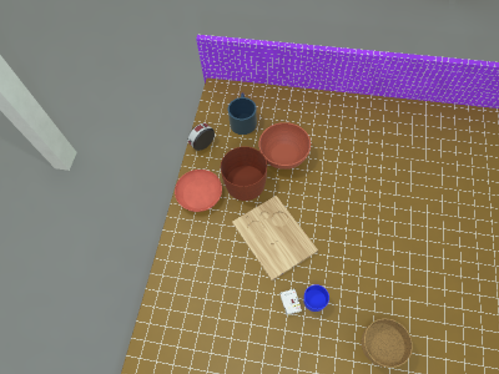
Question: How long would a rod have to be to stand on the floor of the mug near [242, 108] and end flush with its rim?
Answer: 2.7 inches

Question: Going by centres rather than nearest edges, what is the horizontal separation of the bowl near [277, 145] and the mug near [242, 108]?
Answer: 7.1 inches

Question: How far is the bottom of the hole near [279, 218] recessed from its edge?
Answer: 0.3 inches

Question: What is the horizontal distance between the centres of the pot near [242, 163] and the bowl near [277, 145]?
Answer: 6.1 inches

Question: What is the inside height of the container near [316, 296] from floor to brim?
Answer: 1.5 inches

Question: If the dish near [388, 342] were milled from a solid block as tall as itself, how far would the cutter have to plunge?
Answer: 1.6 inches

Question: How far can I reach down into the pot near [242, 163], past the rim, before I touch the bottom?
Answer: 3.6 inches

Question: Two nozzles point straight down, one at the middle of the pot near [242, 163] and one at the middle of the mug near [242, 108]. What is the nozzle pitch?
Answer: 8.9 inches

